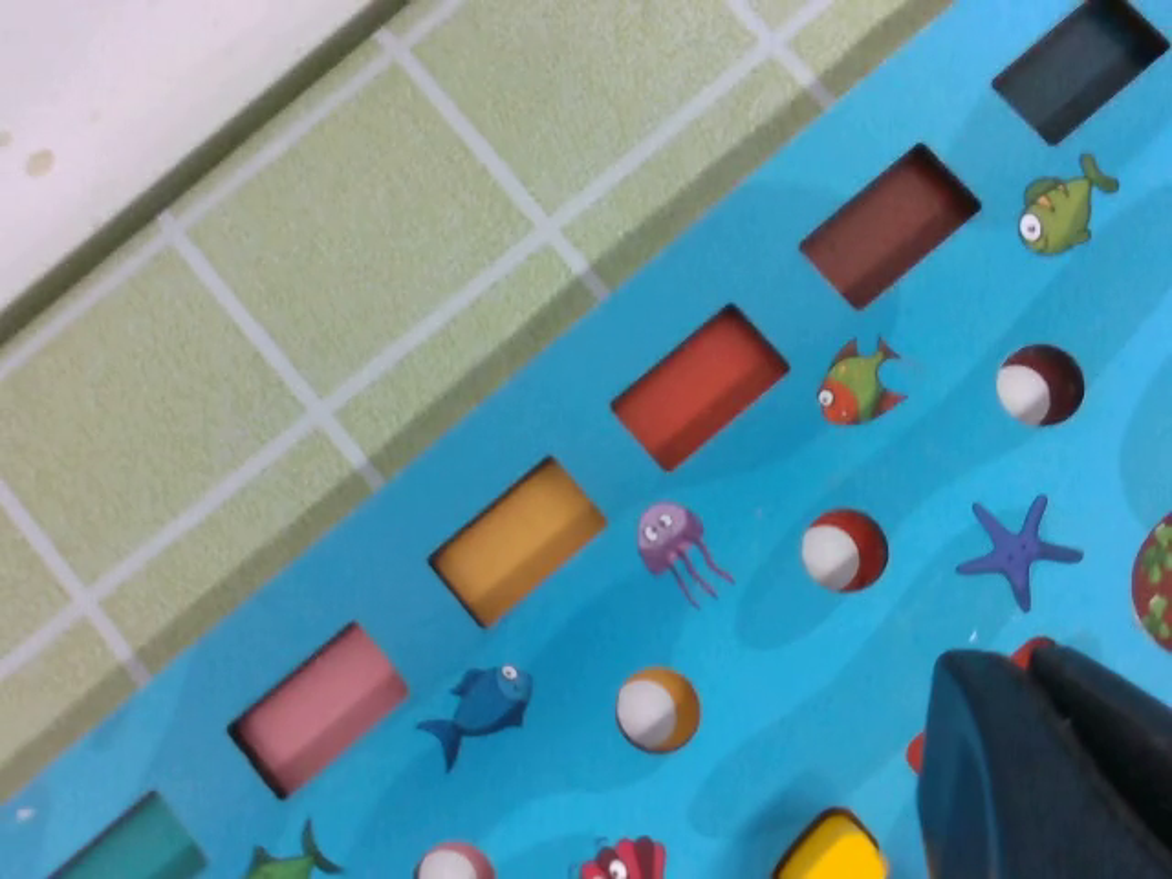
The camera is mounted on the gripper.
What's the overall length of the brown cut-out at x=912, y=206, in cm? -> About 2.5 centimetres.
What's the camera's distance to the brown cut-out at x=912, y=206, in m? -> Roughly 0.172 metres from the viewpoint.
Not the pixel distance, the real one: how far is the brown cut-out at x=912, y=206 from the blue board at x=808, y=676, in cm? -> ~7.3 centimetres
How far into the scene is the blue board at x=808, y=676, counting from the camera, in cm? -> I'd say 16.1 centimetres.
